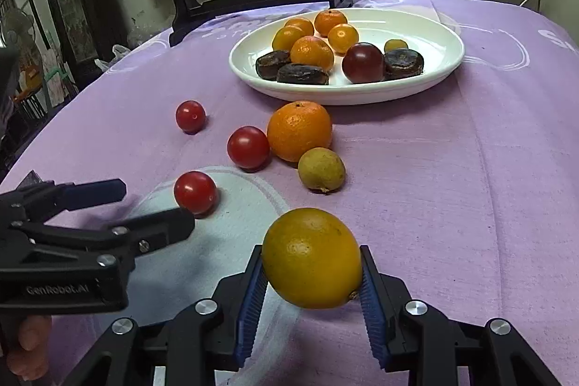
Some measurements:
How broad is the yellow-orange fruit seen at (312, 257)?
I'd estimate 0.036 m.
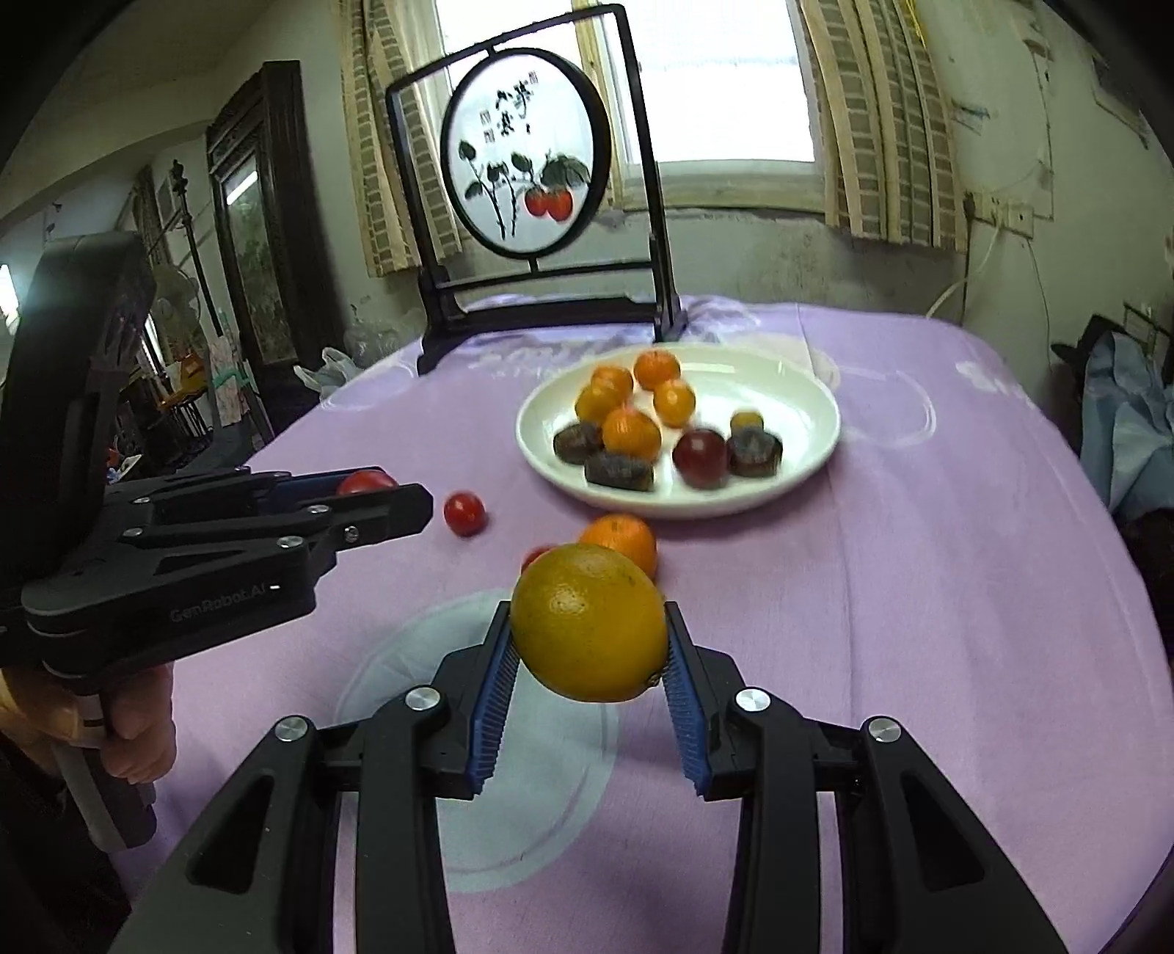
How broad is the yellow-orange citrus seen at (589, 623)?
I'd estimate 0.036 m.
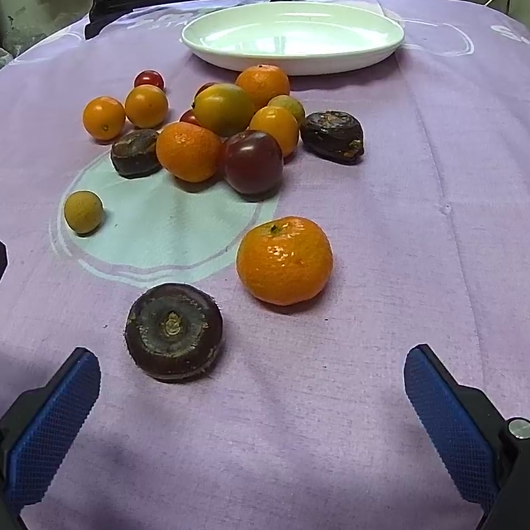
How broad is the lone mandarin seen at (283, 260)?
I'd estimate 0.044 m.
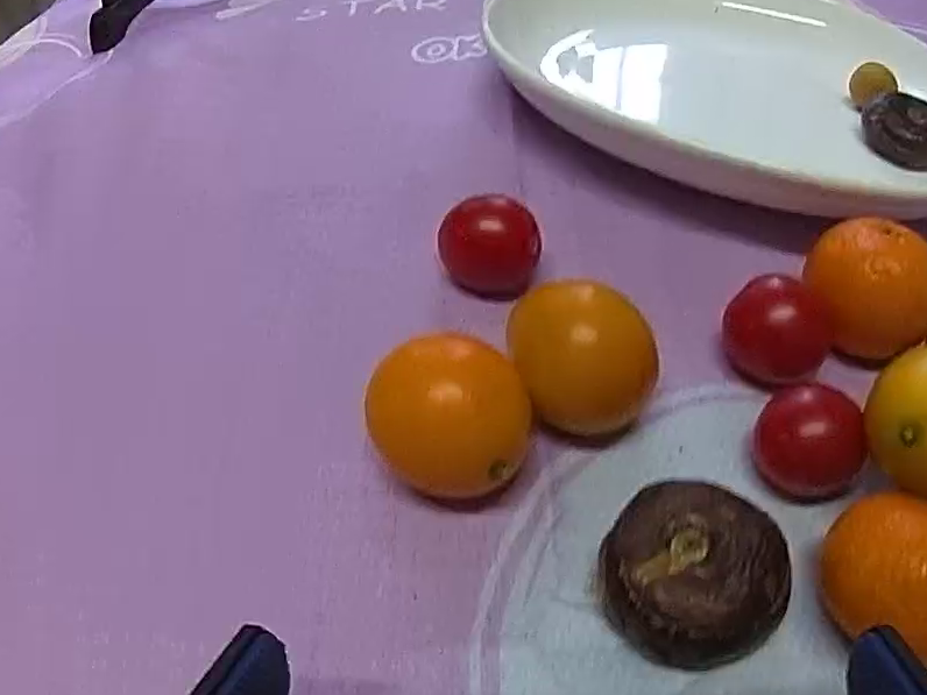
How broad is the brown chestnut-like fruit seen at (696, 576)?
I'd estimate 0.041 m.
